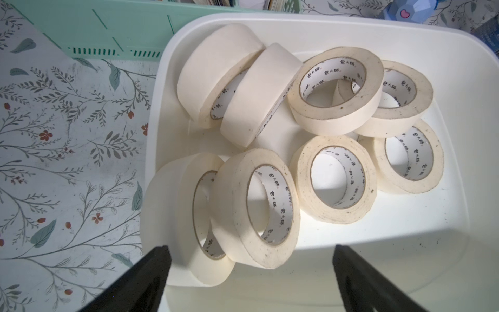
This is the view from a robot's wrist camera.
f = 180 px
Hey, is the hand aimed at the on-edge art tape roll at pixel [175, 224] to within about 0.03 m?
Nope.

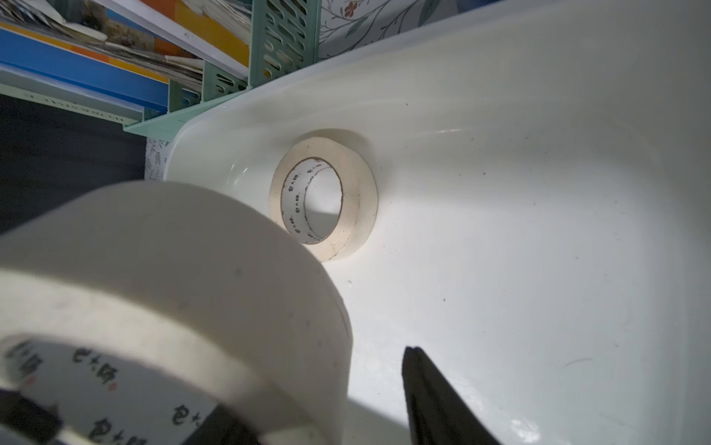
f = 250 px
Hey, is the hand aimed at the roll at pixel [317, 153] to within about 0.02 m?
Nope.

